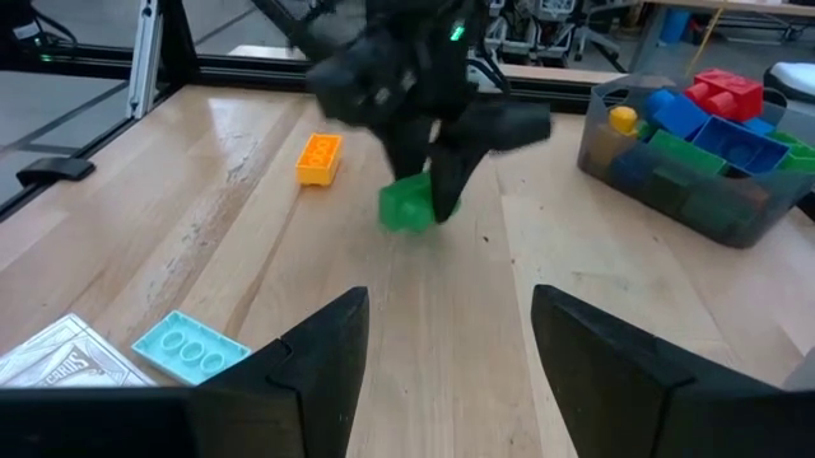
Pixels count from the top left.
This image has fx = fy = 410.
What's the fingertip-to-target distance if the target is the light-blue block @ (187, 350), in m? Roughly 0.202 metres
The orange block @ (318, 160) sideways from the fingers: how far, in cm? 9.8 centimetres to the left
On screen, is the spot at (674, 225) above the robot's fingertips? Yes
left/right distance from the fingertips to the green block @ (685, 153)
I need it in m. 0.233 metres to the right
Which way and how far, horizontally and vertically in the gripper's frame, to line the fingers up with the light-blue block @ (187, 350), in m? 0.142 metres to the left and 0.096 metres down
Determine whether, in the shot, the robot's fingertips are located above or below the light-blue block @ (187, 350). Above
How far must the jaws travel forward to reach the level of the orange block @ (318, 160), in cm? Roughly 29.8 centimetres
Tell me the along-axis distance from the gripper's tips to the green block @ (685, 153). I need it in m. Roughly 0.267 metres
